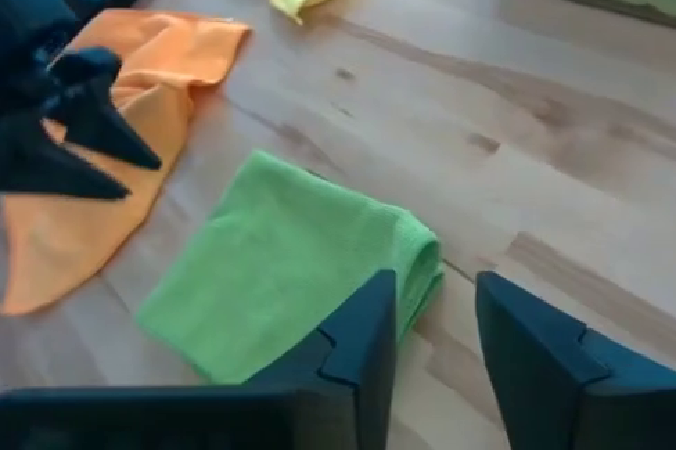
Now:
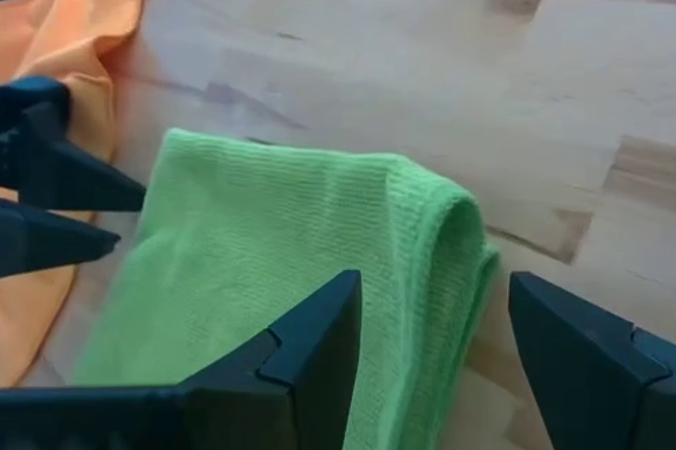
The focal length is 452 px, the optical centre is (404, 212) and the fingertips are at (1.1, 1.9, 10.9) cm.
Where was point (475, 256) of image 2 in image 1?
[432, 272]
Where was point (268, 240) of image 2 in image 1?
[314, 236]
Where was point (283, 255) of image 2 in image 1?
[322, 247]
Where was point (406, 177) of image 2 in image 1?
[407, 223]
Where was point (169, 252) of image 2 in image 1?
[237, 229]
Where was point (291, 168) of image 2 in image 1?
[340, 199]
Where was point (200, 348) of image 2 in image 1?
[250, 288]
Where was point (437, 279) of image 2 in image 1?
[410, 280]
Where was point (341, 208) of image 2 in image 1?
[366, 229]
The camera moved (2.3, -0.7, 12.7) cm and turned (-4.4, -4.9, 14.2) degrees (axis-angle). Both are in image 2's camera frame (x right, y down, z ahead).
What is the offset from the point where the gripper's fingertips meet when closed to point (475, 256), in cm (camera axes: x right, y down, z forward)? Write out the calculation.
In image 1: (432, 272)
Lens distortion: small
Without the rotation = (432, 272) rotated by (4.4, 4.9, -14.2) degrees = (480, 224)
Disparity in y = 224 - 256 = -32 px
Pixels from centre = 224 - 212 = 12 px
Depth = (focal length · move down - pixels from centre · move ahead) / disparity = (452 · (-0.7) - 12 · 12.7) / (-32) = (-316.4 - 152.4) / (-32) = -468.8 / (-32) = 14.7 cm
Right of the camera = (x - centre x) · depth / focal length = (475 - 404) · 14.7 / 452 = 2.3 cm
Down from the camera = (y - centre y) · depth / focal length = (256 - 212) · 14.7 / 452 = 1.4 cm
Offset = (right, down, depth) - fingertips = (2.3, 1.4, 14.7) - (1.1, 1.9, 10.9) = (1.2, -0.5, 3.8) cm
Would the fingertips close on that exact spot? no
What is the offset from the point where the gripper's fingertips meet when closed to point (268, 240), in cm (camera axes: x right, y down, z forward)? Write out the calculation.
In image 1: (314, 236)
Lens distortion: small
Without the rotation = (314, 236) rotated by (4.4, 4.9, -14.2) degrees = (358, 218)
Disparity in x = 358 - 268 = 90 px
Pixels from centre = 358 - 404 = -46 px
Depth = (focal length · move right - pixels from centre · move ahead) / disparity = (452 · 2.3 - (-46) · 12.7) / 90 = (1039.6 - (-584.2)) / 90 = 1623.8 / 90 = 18.0 cm
Right of the camera = (x - centre x) · depth / focal length = (268 - 404) · 18.0 / 452 = -5.4 cm
Down from the camera = (y - centre y) · depth / focal length = (240 - 212) · 18.0 / 452 = 1.1 cm
Offset = (right, down, depth) - fingertips = (-5.4, 1.1, 18.0) - (1.1, 1.9, 10.9) = (-6.5, -0.8, 7.1) cm
Would the fingertips close on that exact spot? no
